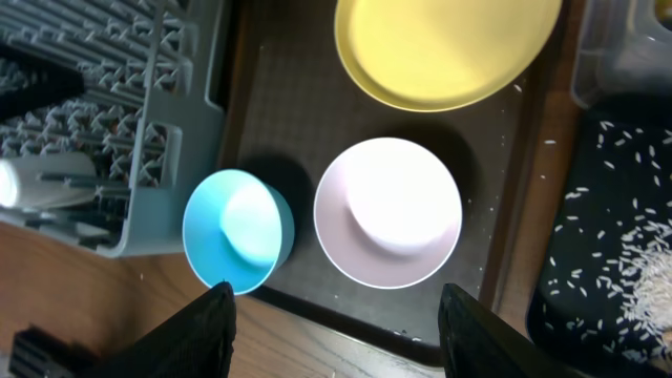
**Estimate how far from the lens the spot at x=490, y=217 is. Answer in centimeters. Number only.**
28.3

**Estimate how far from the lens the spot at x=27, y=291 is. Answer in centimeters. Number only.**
53.3

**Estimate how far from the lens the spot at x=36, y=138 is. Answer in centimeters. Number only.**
51.0

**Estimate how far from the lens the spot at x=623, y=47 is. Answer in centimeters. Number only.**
23.2

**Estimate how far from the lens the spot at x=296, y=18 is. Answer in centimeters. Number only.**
36.5

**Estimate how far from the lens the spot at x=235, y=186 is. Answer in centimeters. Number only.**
35.6

